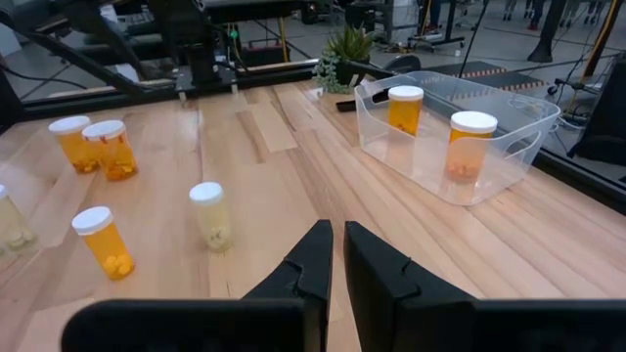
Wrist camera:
Q1. Panning a tight window horizontally from the white cap at column 94, row 219 toward the small pale bottle at column 207, row 192: is that a pan to the left or right?
(1) left
(2) right
A1. (2)

Q2. Put a dot at the midpoint of the white cap at column 94, row 219 and the small pale bottle at column 207, row 192: is the small pale bottle at column 207, row 192 to the dot's left or right?
(1) left
(2) right
A2. (2)

